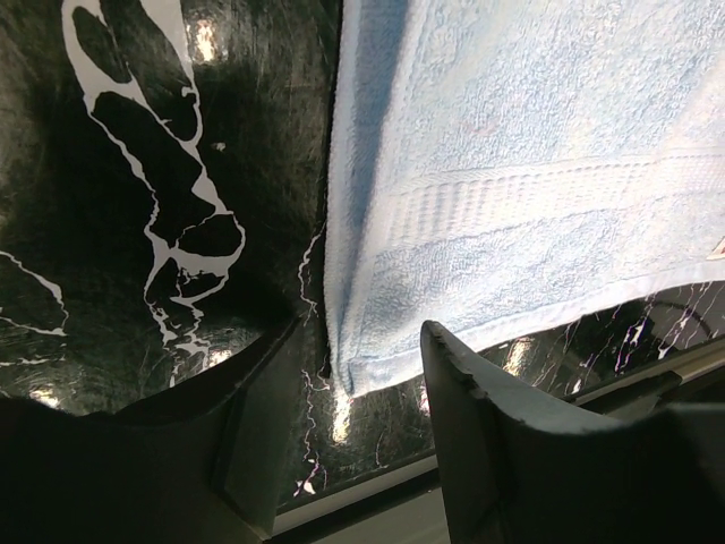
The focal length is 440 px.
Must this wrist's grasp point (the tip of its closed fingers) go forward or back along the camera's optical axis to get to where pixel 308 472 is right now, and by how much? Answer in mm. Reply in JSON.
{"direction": "forward", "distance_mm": 48}

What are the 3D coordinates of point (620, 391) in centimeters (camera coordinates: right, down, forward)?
(19.8, 8.9, 33.8)

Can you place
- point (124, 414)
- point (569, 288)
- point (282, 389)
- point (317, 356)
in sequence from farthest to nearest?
point (569, 288), point (317, 356), point (282, 389), point (124, 414)

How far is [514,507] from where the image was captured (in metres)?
0.06

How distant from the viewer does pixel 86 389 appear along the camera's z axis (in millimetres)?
126

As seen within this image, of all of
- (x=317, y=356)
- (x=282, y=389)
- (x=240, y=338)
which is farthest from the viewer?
(x=317, y=356)

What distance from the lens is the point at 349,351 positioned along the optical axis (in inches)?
6.42

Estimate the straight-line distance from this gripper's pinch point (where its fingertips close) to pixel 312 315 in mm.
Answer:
18

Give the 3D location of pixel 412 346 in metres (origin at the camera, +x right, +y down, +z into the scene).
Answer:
(0.019, 0.028, 0.177)

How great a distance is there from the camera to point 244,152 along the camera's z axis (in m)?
0.12

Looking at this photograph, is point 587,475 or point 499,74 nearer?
point 587,475

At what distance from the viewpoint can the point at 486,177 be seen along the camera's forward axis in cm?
15.3

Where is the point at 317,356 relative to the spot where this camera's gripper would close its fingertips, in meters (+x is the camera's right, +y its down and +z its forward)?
(-0.015, 0.011, 0.015)

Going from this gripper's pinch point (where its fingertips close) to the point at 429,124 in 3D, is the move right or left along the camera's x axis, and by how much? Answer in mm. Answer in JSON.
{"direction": "right", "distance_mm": 22}

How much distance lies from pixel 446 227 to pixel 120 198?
102mm

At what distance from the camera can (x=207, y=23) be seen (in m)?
0.10

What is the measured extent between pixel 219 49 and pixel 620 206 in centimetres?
18.1

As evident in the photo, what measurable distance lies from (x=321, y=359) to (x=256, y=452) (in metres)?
0.07

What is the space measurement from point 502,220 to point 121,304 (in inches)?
5.16

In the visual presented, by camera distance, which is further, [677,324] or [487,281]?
[677,324]

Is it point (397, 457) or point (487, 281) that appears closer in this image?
point (487, 281)

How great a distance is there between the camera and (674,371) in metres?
0.38

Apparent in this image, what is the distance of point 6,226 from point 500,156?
0.463ft

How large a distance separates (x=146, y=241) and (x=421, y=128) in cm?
8.4

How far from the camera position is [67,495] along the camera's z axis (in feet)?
0.14

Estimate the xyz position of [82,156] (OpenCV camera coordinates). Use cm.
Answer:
(-6.3, -2.7, 9.8)

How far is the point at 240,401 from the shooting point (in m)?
0.08
